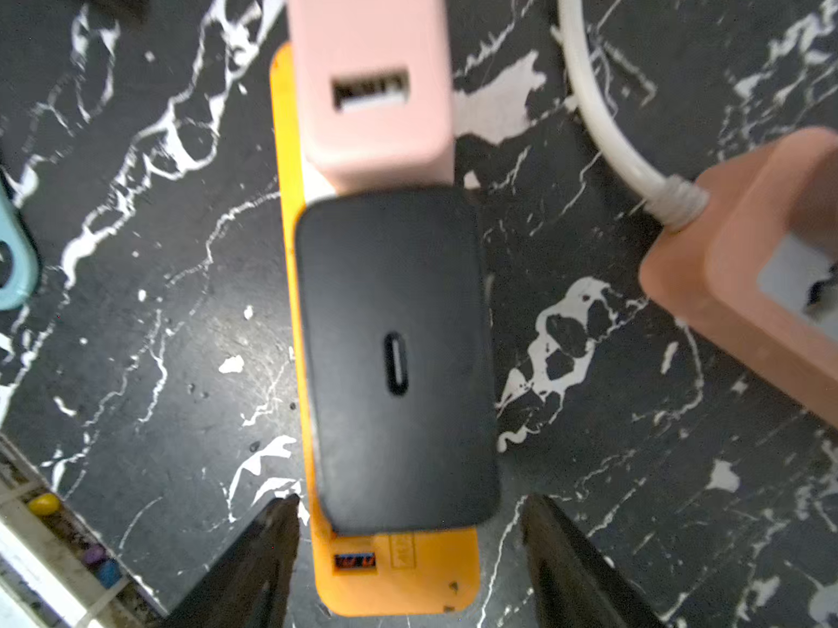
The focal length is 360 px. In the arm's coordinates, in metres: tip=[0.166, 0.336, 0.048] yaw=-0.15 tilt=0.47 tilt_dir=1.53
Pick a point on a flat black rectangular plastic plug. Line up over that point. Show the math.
Flat black rectangular plastic plug: at (395, 361)
Going straight down, the gripper lands at: (420, 455)
Offset right in the image ≈ 0.000 m
Offset up in the image ≈ 0.042 m
Image right, in the arm's axes = (cos(yaw), sin(yaw)) = (cos(-0.15), sin(-0.15)) = (0.989, -0.149)
Image up, in the arm's axes = (-sin(yaw), cos(yaw)) = (0.149, 0.989)
Move = offset right × image right + offset up × image up = 0.000 × (0.989, -0.149) + 0.042 × (0.149, 0.989) = (0.006, 0.042) m
Goal = tip + move = (0.166, 0.336) + (0.006, 0.042) = (0.172, 0.378) m
Length of the move = √(0.006² + 0.042²) = 0.042 m
Lined up already (within 0.02 m)? 0.042 ≥ 0.02, so no
